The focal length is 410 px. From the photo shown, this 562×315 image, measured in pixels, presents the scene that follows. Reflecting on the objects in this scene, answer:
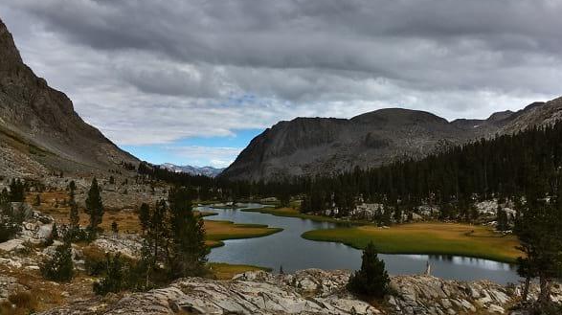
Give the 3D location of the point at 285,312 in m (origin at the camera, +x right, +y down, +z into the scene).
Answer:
(0.27, 8.31, 21.93)

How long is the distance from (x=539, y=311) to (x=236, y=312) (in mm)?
27839

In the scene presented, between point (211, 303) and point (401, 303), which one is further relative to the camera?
point (401, 303)

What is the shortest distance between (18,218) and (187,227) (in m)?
18.6

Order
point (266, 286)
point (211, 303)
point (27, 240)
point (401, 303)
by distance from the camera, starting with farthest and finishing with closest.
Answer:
point (27, 240) → point (401, 303) → point (266, 286) → point (211, 303)

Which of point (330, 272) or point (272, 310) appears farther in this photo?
point (330, 272)

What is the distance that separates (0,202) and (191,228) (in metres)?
33.7

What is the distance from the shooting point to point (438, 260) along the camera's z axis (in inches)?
2961

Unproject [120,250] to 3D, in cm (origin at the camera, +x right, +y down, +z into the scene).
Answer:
(-2125, 1230, 5507)

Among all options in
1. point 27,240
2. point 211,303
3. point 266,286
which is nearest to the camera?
point 211,303

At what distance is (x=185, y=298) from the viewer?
20.0 meters

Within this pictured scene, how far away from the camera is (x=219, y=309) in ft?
65.3

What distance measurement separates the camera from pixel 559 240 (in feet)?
121

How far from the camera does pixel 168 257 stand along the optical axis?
156 ft

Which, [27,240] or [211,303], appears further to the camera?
[27,240]

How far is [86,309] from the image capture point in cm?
1836

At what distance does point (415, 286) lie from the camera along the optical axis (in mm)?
38661

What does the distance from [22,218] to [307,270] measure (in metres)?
33.5

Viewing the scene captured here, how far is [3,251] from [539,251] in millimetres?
48457

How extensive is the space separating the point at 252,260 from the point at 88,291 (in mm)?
41710

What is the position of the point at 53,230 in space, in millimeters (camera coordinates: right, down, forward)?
(-26061, 8341, 47971)

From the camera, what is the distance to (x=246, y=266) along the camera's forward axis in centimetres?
6717

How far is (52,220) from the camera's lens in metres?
57.7
